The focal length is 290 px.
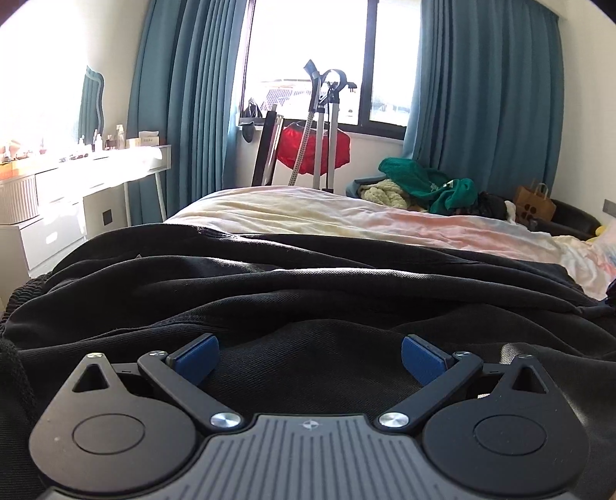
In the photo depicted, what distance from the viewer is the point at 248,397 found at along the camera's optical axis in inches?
5.59

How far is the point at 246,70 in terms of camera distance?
68.30 inches

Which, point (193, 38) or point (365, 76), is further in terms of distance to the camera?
point (365, 76)

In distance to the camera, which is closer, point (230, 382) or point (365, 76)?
point (230, 382)

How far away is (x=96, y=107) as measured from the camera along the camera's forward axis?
1.115 metres

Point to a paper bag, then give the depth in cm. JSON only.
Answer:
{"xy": [535, 200], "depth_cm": 136.8}

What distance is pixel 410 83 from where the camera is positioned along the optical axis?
1.662 m

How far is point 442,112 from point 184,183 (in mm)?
1765

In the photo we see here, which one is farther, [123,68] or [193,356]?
[123,68]

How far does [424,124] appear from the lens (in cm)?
155.1

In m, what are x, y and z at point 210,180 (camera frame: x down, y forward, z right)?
(-0.582, 1.739, -0.668)

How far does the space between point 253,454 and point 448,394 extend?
0.054 metres

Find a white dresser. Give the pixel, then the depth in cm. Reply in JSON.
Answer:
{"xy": [77, 192], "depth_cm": 84.9}

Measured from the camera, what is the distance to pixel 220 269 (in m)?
0.255

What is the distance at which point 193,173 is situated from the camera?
1.733 metres

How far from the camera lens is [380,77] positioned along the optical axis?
1.704m

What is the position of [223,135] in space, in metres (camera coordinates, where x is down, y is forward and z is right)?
(-0.843, 1.620, -0.558)

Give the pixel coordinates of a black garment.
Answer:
(308, 285)

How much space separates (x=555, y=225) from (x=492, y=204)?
373mm

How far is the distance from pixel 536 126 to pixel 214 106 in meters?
2.286

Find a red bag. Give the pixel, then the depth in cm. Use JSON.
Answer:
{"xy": [312, 146], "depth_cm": 134.3}
